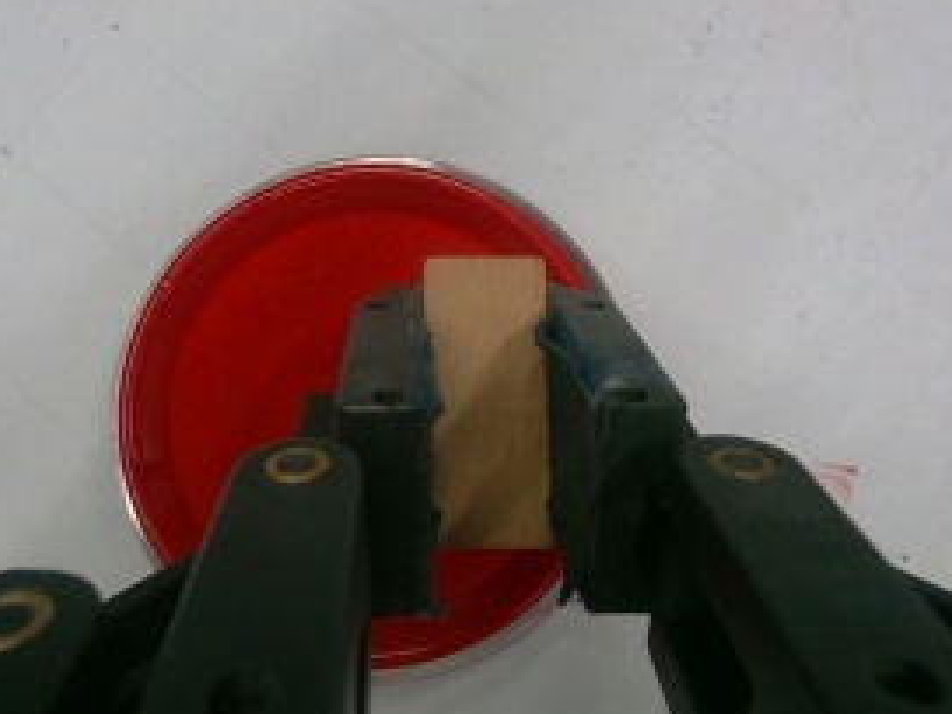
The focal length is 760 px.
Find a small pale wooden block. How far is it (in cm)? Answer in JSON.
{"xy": [484, 288], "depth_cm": 9.9}
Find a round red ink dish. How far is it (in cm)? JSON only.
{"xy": [323, 236], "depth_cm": 11.8}
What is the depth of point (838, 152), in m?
0.127
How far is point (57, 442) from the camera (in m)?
0.130
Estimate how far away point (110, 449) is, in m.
0.129
